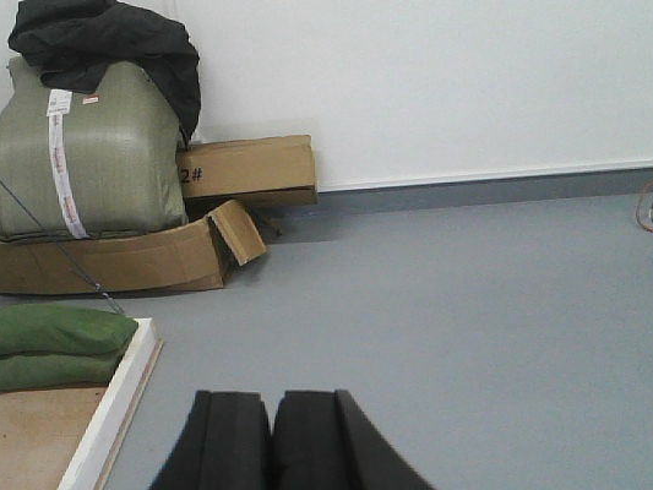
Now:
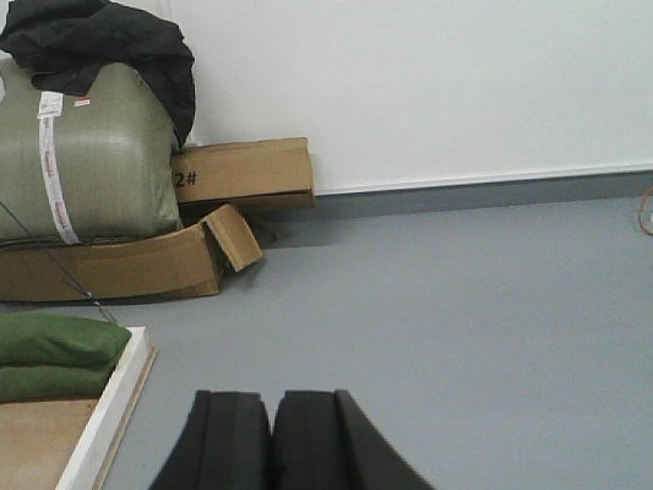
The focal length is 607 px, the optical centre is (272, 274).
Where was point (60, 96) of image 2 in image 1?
[69, 93]
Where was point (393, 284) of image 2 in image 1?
[394, 278]
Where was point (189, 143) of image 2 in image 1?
[194, 141]
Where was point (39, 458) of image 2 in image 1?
[50, 443]
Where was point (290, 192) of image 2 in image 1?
[294, 189]
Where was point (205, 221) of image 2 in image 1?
[210, 216]
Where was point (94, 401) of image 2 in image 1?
[103, 389]
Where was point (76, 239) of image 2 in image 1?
[84, 233]
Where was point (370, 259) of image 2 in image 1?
[372, 253]
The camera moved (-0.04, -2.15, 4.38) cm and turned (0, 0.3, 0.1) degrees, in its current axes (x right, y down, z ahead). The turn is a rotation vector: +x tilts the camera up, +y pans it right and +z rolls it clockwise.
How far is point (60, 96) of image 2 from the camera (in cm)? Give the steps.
Same point in image 1: (69, 93)
Lens distortion: small
Without the rotation = (69, 93) rotated by (0, -0.3, -0.1) degrees = (65, 93)
Shift in x = 65 - 60 = 5 px, too small to triangulate
Depth by eye ≈ 191.6 cm
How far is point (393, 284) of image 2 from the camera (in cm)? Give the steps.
Same point in image 1: (394, 278)
Lens distortion: small
Without the rotation = (394, 278) rotated by (0, -0.3, -0.1) degrees = (391, 278)
Shift in y = 278 - 284 = -6 px, too small to triangulate
Depth by eye ≈ 193.9 cm
